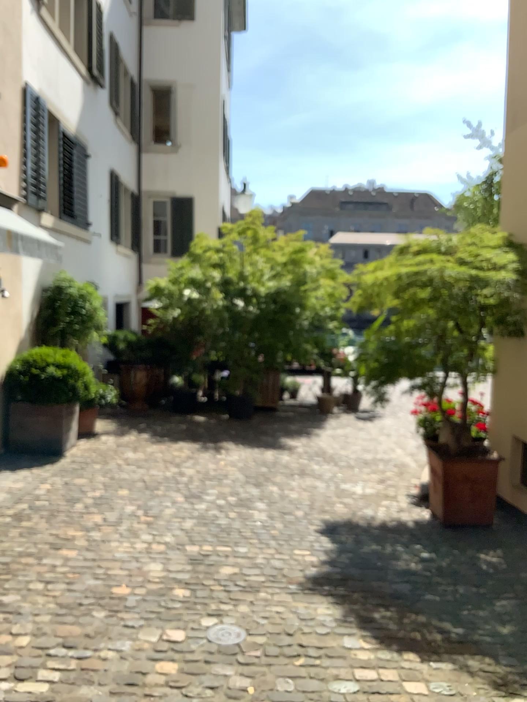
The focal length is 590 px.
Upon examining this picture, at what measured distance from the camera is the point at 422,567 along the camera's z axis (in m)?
3.77

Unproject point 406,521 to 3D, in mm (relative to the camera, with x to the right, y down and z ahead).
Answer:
(1137, 1383, 4762)

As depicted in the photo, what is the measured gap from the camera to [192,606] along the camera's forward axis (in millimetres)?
3051

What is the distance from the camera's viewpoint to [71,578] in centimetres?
333

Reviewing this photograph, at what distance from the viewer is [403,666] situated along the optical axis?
2596mm

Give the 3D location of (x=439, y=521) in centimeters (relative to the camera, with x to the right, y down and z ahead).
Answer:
(140, 138, 476)

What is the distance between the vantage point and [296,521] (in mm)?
4672

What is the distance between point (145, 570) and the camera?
3496 millimetres

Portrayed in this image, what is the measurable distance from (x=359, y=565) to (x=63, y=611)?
5.90ft

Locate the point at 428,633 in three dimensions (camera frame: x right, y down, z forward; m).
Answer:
(0.80, 1.40, 2.91)

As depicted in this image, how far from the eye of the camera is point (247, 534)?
14.0ft

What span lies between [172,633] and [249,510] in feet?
7.21

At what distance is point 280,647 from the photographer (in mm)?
2691

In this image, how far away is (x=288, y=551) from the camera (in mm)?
3961
